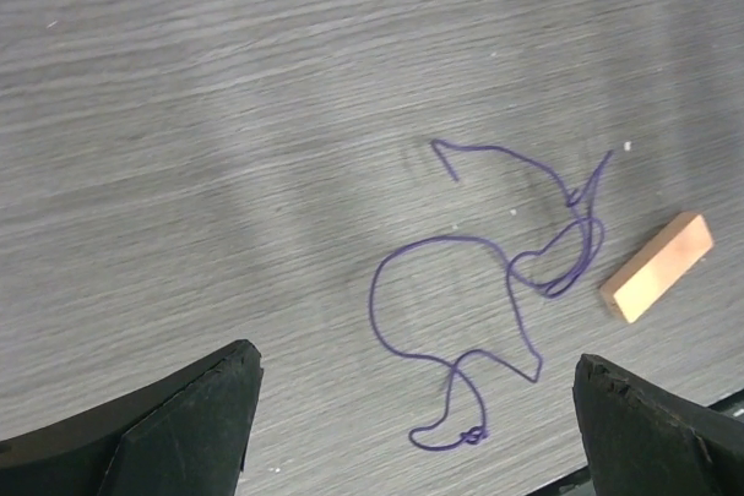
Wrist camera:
Operator: To get to the small knot, does the wooden block seen at x=645, y=278 need to travel up or down in the frame?
Robot: down
Operator: Is the width of the wooden block seen at x=645, y=278 greater than 10 millimeters? Return a boolean.
Robot: true
Operator: Measured against the small knot, does the wooden block seen at x=645, y=278 sit left or right in the frame?
Robot: right
